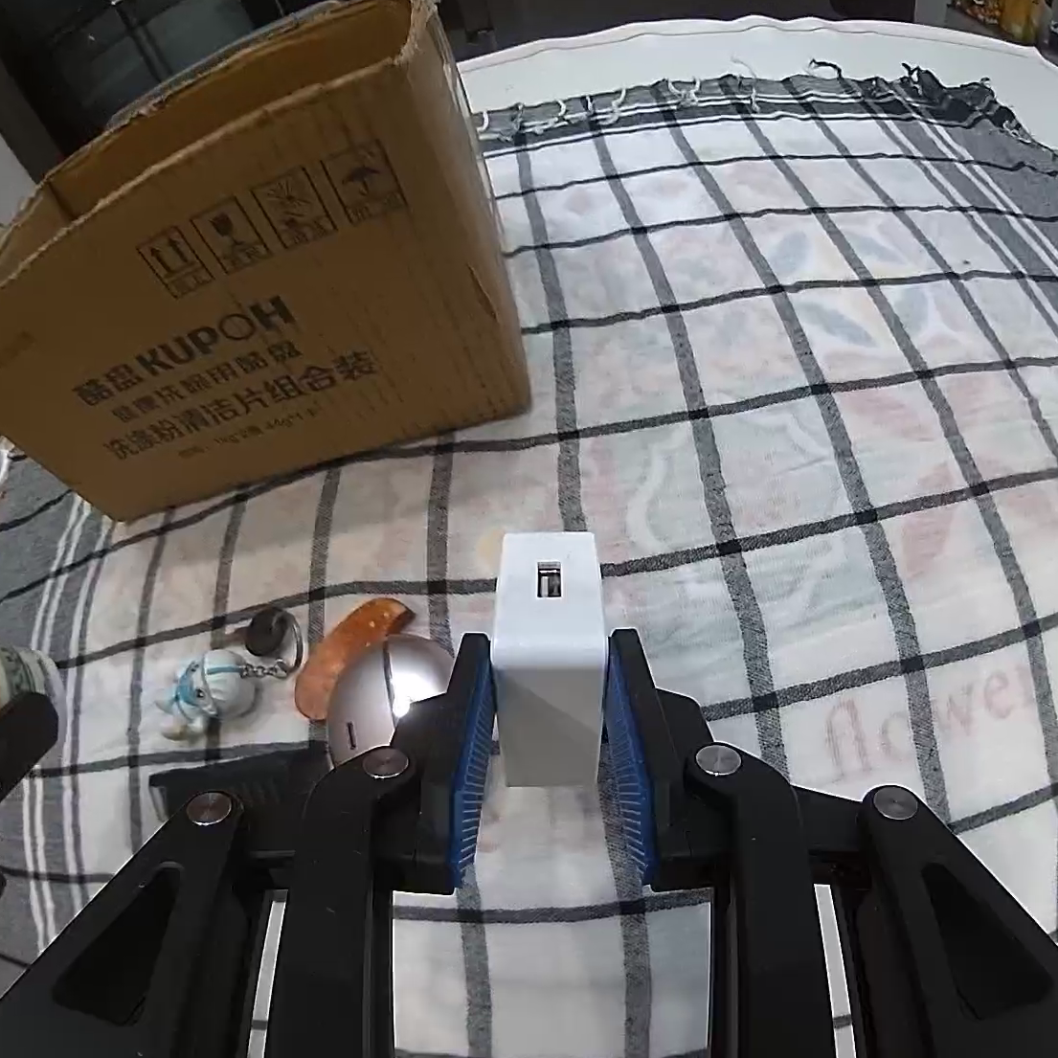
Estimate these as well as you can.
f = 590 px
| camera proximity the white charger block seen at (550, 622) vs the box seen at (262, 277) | the white charger block |
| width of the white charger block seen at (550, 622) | 2.1 centimeters |
